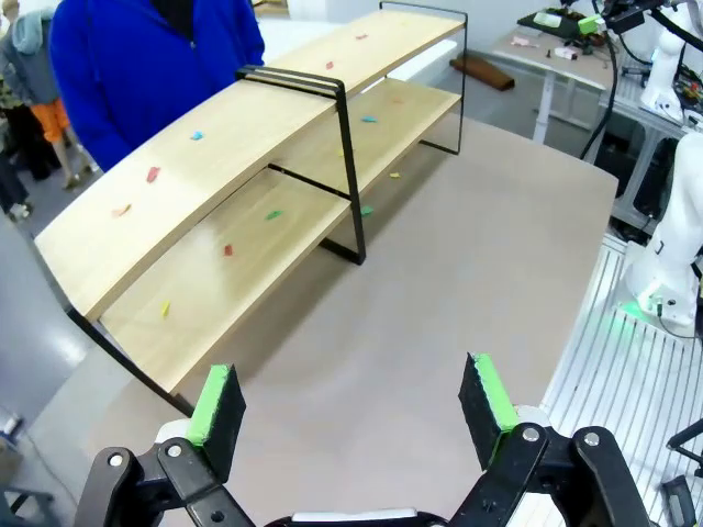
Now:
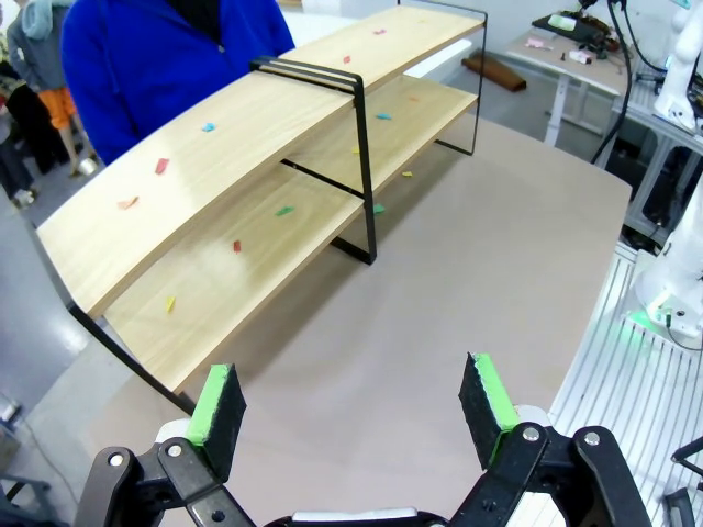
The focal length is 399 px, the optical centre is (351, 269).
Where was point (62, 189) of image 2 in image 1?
[56, 202]
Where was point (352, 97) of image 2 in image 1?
[334, 101]
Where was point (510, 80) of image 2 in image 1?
[498, 79]
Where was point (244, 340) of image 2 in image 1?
[239, 343]
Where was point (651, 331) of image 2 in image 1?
[643, 320]
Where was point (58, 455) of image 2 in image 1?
[61, 465]
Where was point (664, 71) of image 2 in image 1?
[649, 64]
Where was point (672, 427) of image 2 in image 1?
[668, 415]
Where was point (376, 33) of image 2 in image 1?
[358, 38]
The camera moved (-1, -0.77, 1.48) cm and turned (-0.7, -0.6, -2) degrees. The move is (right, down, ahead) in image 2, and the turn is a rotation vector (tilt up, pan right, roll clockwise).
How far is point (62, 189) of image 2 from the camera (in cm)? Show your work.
Same point in image 1: (56, 202)
Lens distortion: too large to triangulate
Depth by eye: about 243.1 cm
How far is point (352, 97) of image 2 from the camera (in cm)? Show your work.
Same point in image 1: (334, 101)
Lens distortion: too large to triangulate
Depth by eye: about 46.6 cm
